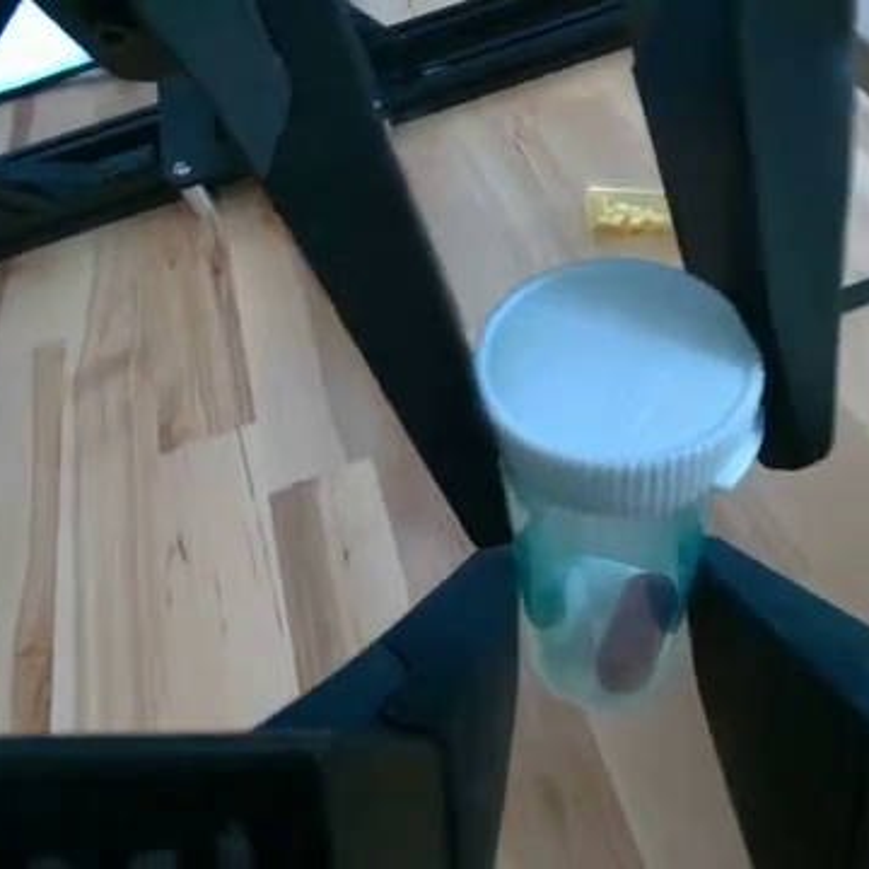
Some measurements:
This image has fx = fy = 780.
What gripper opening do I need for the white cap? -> 27 mm
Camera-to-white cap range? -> 77 mm
